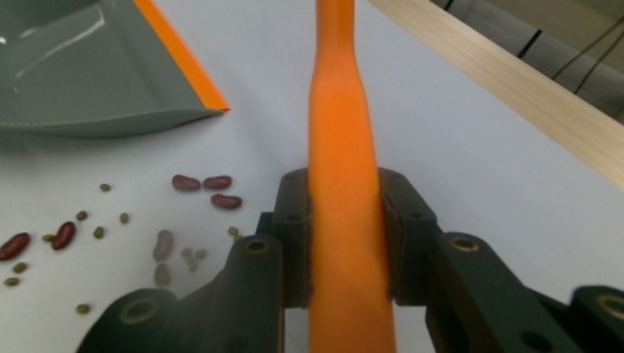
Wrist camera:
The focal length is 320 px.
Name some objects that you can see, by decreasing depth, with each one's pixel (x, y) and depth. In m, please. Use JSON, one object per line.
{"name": "gray dustpan", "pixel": [69, 68], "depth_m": 0.228}
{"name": "red kidney bean", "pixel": [222, 181], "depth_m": 0.184}
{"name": "red kidney bean", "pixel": [178, 181], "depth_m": 0.183}
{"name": "red kidney bean", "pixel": [221, 200], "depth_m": 0.178}
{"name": "red kidney bean", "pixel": [165, 241], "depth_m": 0.164}
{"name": "red kidney bean", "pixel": [65, 233], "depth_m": 0.161}
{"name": "red kidney bean", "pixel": [162, 275], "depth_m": 0.155}

